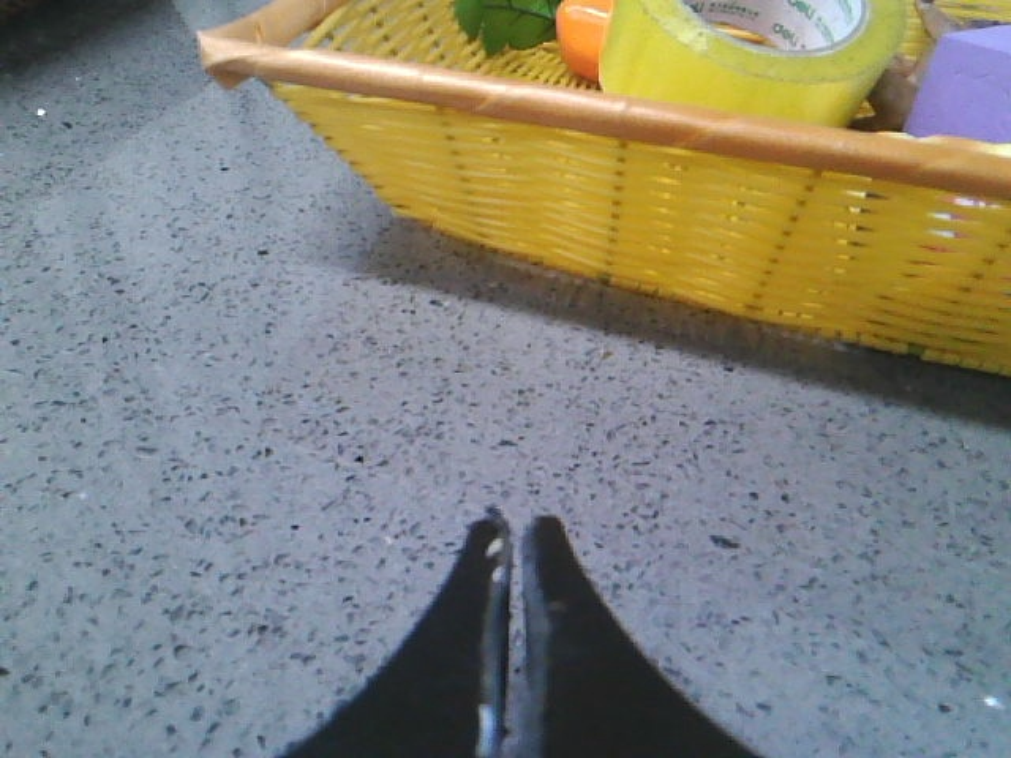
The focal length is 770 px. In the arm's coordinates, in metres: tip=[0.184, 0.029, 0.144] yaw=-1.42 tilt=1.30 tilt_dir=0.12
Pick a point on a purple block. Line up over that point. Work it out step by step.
Purple block: at (964, 87)
Going straight down, the gripper lands at: (501, 702)
Error right in the image ≈ 0.171 m
Error up in the image ≈ 0.212 m
Image right, in the arm's axes = (cos(yaw), sin(yaw)) = (cos(-1.42), sin(-1.42)) = (0.150, -0.989)
Image up, in the arm's axes = (-sin(yaw), cos(yaw)) = (0.989, 0.150)
Move = error right · image right + error up · image up = 0.171 · (0.150, -0.989) + 0.212 · (0.989, 0.150) = (0.235, -0.137) m
New position = tip + move = (0.184, 0.029) + (0.235, -0.137) = (0.419, -0.108) m
Length of the move = √(0.235² + (-0.137)²) = 0.272 m
Lined up before moving (within 0.02 m)? 0.272 ≥ 0.02, so no
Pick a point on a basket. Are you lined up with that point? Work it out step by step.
Basket: at (632, 190)
Going straight down, the gripper lands at: (501, 702)
Error right in the image ≈ 0.032 m
Error up in the image ≈ 0.107 m
Image right, in the arm's axes = (cos(yaw), sin(yaw)) = (cos(-1.42), sin(-1.42)) = (0.150, -0.989)
Image up, in the arm's axes = (-sin(yaw), cos(yaw)) = (0.989, 0.150)
Move = error right · image right + error up · image up = 0.032 · (0.150, -0.989) + 0.107 · (0.989, 0.150) = (0.111, -0.016) m
New position = tip + move = (0.184, 0.029) + (0.111, -0.016) = (0.295, 0.013) m
Length of the move = √(0.111² + (-0.016)²) = 0.112 m
Lined up (within 0.02 m)? 0.112 ≥ 0.02, so no
